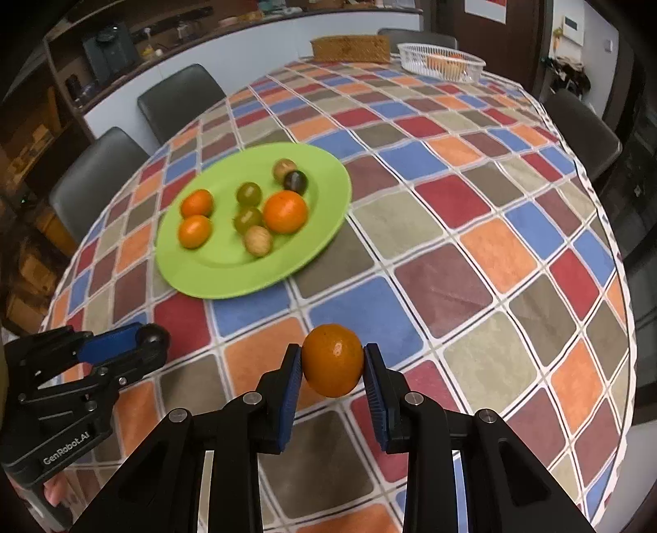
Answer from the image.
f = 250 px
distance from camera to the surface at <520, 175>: 252 mm.
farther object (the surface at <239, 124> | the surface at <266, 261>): The surface at <239, 124>.
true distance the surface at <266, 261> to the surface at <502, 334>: 203 mm.
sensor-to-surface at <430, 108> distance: 355 mm.
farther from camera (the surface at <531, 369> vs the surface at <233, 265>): The surface at <233, 265>.
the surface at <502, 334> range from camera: 165 mm.
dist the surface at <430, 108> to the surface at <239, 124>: 358 mm.
